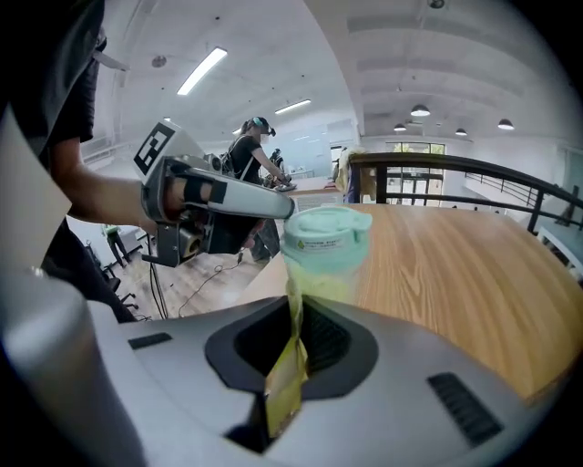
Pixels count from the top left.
**Question:** Say the depth of point 253,287.
**Answer:** 0.30 m or so.

**Question:** Please report the distance between the lens and point 254,257.
**Answer:** Close to 1.69 m.

**Question:** Give me the depth of the mint-green lid at 323,238.
**Answer:** About 0.11 m from the camera.

**Question:** Along the viewing direction, how far away is point 353,212?
**Answer:** The camera is 0.12 m from point 353,212.

